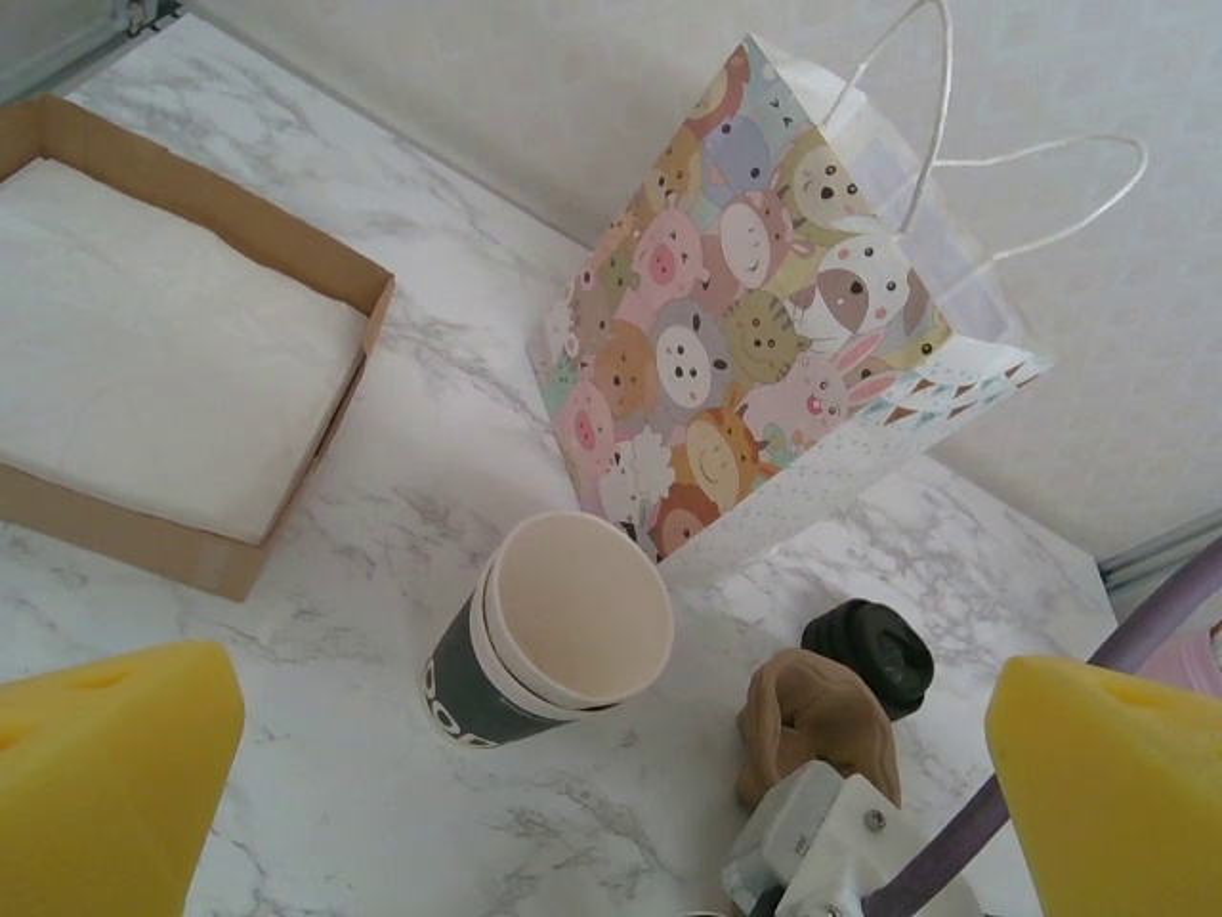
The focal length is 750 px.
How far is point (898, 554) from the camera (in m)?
0.696
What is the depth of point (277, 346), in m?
0.435
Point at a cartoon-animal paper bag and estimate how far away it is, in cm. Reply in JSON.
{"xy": [787, 319], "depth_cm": 37.6}
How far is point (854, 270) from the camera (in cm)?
34.8
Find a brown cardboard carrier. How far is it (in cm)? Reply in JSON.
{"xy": [52, 128], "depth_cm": 40.8}
